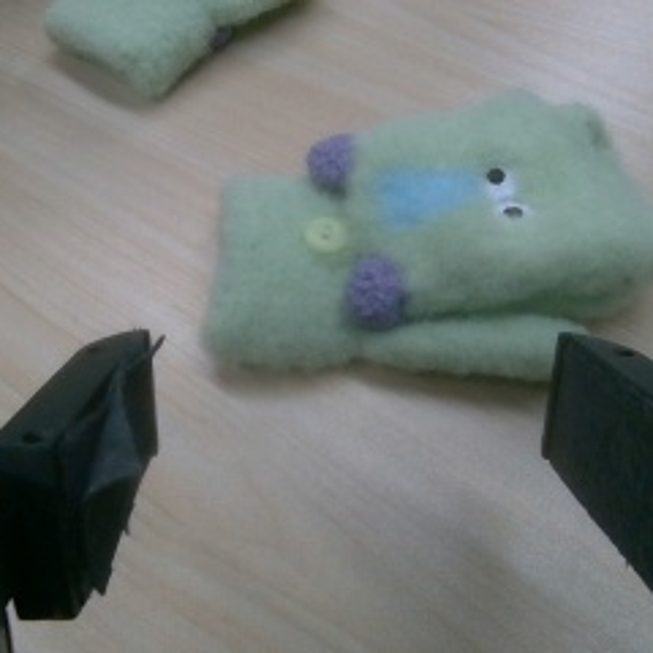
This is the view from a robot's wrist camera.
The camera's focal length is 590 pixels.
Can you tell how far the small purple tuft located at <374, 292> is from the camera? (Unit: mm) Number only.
136
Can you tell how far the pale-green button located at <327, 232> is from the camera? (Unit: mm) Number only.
150
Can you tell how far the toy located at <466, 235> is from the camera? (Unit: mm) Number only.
135
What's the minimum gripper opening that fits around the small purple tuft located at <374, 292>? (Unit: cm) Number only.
1.3
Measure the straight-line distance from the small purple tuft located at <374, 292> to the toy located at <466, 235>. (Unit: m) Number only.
0.025
